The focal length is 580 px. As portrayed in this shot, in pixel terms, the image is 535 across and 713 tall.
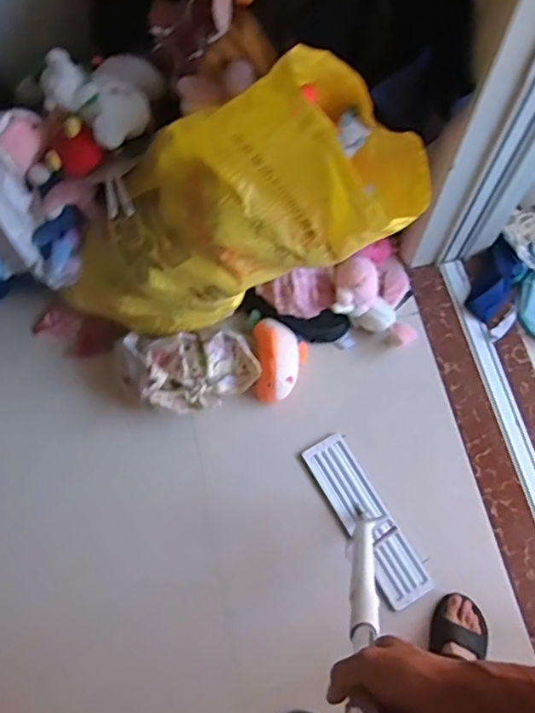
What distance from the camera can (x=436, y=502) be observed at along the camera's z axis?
1.43m

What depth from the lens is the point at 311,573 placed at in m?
1.39

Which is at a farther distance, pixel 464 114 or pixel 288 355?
pixel 288 355

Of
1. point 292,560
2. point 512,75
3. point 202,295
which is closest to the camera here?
point 512,75

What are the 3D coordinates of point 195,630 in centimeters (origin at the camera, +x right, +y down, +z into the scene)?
(-17.5, 66.5, 141.2)

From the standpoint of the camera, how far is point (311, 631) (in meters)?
1.35

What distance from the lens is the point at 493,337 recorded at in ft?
5.00

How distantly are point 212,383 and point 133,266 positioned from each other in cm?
33.8

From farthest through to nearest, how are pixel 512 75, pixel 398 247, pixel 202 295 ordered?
pixel 398 247
pixel 202 295
pixel 512 75

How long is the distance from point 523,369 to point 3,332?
1407mm

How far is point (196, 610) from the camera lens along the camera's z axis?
1426 millimetres

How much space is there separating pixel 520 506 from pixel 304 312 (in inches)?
27.80

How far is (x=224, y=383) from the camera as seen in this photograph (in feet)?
4.68

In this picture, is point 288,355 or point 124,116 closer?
point 124,116

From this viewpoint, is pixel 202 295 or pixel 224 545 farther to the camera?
pixel 224 545

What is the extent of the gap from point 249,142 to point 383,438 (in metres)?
0.84

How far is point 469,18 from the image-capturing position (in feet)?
3.36

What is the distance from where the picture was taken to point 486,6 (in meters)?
0.99

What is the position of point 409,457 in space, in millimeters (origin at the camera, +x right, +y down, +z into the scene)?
(361, 256, 1470)

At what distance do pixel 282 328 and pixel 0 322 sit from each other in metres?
0.78

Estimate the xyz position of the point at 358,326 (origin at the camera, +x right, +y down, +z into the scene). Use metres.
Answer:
(0.240, -0.080, 1.531)

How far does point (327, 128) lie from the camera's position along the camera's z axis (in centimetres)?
89.4

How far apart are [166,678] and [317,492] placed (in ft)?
1.85
